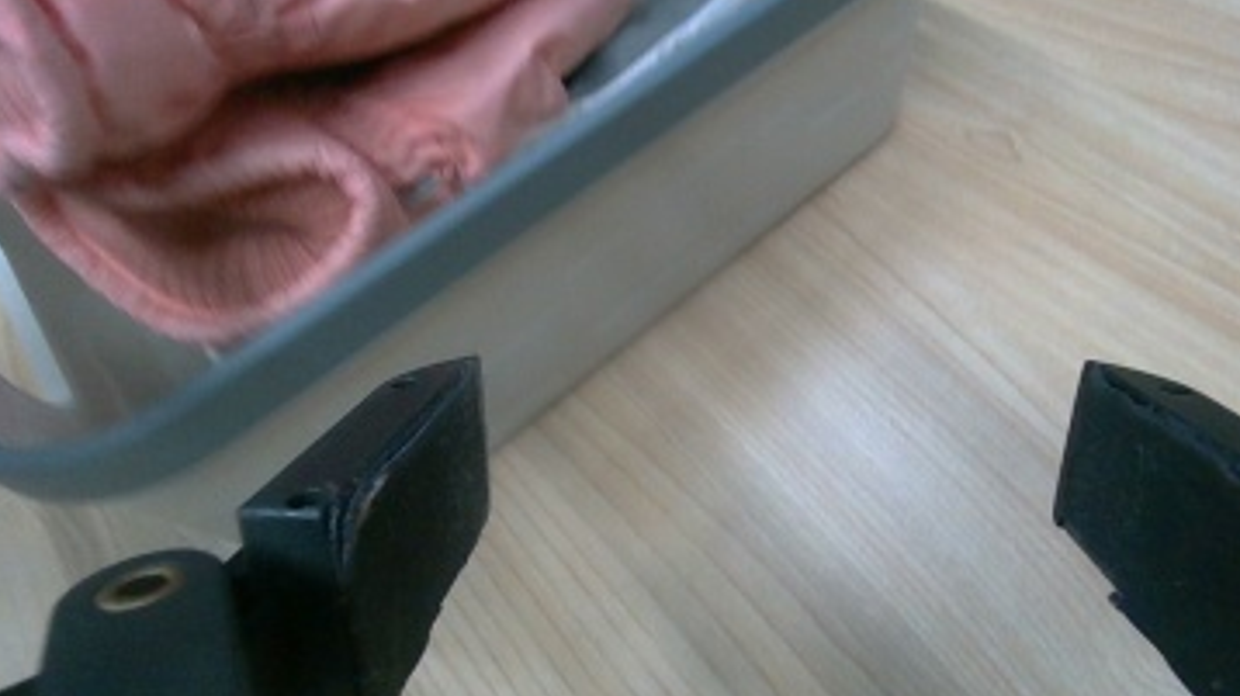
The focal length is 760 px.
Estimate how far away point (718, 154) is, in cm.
18.9
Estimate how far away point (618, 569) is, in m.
0.194
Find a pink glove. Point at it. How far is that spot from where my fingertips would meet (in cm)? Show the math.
Where the fingertips would meet: at (757, 413), depth ≈ 11.2 cm
Pink glove: at (213, 230), depth ≈ 16.2 cm
Ahead = object depth - fingertip depth = 16.2 - 11.2 = 5.0 cm
Right of the fingertips ≈ -11.4 cm
Down from the fingertips ≈ -3.7 cm
Distance = sqrt(ahead^2 + right^2 + down^2) = sqrt(5.0^2 + (-11.4)^2 + (-3.7)^2) = 13.0 cm
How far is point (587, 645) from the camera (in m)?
0.185
